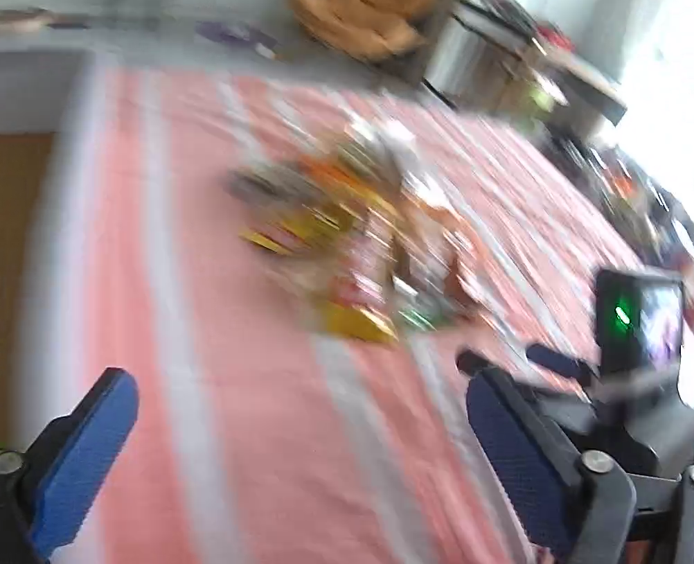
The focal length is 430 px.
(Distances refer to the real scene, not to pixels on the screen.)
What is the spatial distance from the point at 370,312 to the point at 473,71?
2405 mm

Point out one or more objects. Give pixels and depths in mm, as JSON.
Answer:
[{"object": "orange armchair", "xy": [363, 6], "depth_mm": 2094}, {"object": "pink striped tablecloth", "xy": [239, 401], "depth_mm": 260}]

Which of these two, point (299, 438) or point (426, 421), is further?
point (426, 421)

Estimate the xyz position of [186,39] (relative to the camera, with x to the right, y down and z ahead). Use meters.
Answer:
(-0.892, -1.384, 2.033)

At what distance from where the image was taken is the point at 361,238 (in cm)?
39.9

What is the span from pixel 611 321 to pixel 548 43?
2.264 m

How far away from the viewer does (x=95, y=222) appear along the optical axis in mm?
308

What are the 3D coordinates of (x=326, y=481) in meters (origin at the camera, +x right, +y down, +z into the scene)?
(-0.010, 0.123, 0.244)

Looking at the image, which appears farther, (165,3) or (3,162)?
(165,3)

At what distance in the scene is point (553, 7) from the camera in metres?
2.483

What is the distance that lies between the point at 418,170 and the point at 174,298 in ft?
1.123

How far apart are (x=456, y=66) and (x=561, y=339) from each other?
95.58 inches

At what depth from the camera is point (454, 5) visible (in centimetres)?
219.8

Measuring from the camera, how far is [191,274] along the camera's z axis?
314mm

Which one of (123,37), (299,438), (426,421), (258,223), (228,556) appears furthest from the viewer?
(123,37)

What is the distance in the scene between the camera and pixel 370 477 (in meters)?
0.256

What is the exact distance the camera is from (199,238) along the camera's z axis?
1.124 feet

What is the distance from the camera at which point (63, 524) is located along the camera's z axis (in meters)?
0.061
